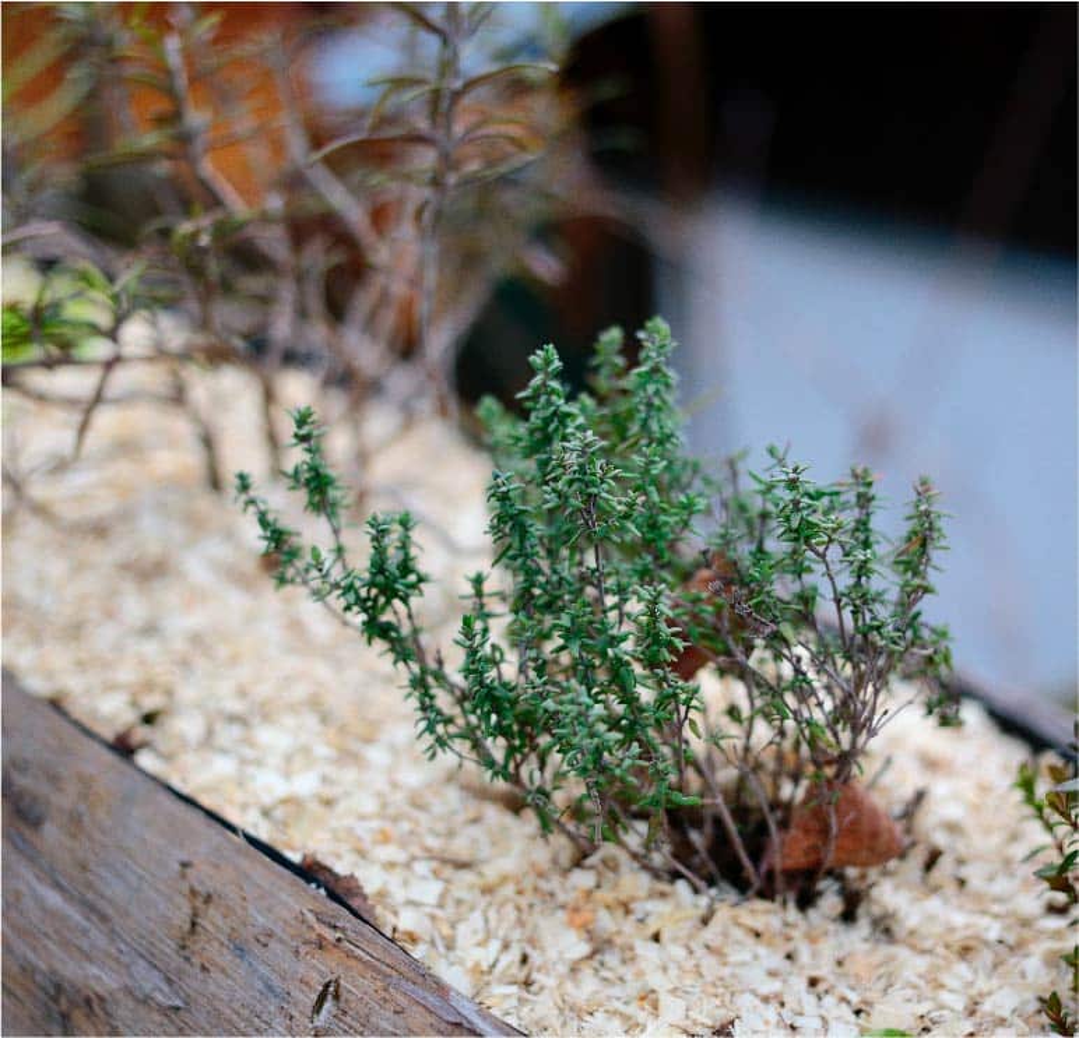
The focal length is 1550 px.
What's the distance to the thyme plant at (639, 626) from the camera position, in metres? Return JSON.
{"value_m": 0.420}

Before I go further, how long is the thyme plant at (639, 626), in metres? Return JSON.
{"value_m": 0.218}

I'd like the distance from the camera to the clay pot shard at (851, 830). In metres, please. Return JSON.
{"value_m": 0.491}

